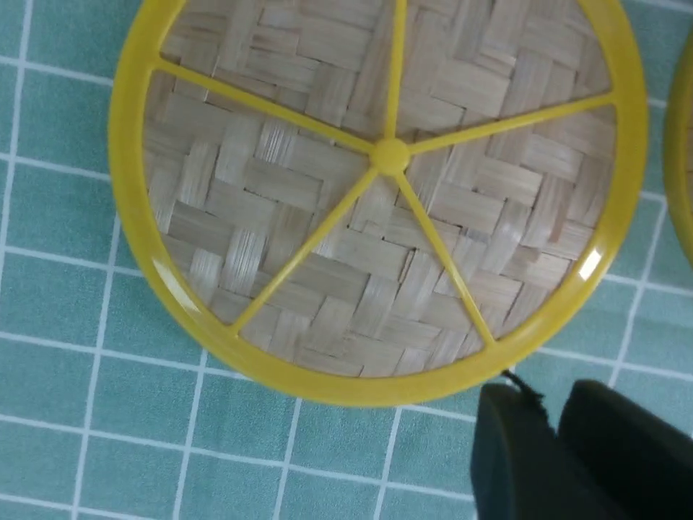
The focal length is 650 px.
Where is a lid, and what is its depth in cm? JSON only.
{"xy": [375, 201], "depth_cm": 25.6}
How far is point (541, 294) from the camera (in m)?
0.278
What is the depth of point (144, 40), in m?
0.261
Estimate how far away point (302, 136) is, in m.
0.254
